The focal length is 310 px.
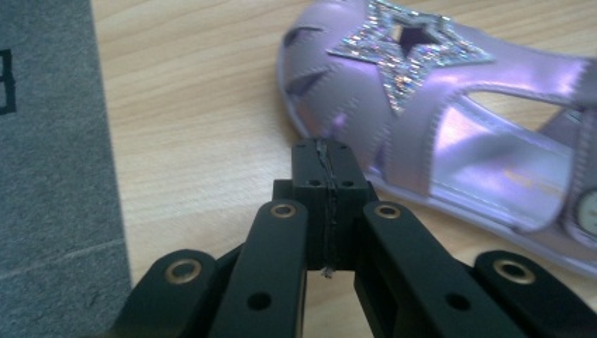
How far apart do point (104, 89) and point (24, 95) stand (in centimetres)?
89.7

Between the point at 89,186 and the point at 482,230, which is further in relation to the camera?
the point at 89,186

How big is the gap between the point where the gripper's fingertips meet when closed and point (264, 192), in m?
0.029

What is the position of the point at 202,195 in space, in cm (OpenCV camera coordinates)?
(-3.9, 1.1, 12.4)

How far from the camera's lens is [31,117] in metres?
0.757

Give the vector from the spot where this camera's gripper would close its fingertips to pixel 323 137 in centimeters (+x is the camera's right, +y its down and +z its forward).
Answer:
(-0.1, -1.8, 0.1)

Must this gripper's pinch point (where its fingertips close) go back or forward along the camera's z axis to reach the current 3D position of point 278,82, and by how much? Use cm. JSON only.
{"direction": "forward", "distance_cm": 3.3}

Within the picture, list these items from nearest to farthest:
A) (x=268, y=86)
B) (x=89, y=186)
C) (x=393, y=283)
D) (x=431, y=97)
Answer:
1. (x=393, y=283)
2. (x=431, y=97)
3. (x=268, y=86)
4. (x=89, y=186)

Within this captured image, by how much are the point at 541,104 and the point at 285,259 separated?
17.5cm

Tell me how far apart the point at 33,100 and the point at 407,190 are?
0.984 m

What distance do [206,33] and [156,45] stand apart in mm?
24

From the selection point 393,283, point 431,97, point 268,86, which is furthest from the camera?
point 268,86

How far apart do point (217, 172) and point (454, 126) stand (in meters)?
0.096

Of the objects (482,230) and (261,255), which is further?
(482,230)

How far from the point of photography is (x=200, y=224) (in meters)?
0.120

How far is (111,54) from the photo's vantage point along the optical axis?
141mm

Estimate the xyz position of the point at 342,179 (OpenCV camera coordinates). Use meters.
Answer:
(0.013, 0.003, 0.085)

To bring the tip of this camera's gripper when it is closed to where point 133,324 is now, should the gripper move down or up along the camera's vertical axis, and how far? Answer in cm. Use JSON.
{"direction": "down", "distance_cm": 1.8}

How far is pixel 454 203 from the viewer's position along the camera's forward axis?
12.2 cm

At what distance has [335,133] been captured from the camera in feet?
0.368

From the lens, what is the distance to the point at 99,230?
2.279 ft

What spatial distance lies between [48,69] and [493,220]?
1044 millimetres

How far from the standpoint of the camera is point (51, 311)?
63.9cm

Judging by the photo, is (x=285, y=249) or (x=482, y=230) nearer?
(x=285, y=249)

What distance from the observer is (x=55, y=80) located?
31.26 inches

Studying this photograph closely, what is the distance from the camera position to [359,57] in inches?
4.62

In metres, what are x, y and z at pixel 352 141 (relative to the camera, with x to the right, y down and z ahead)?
(0.021, -0.010, 0.113)
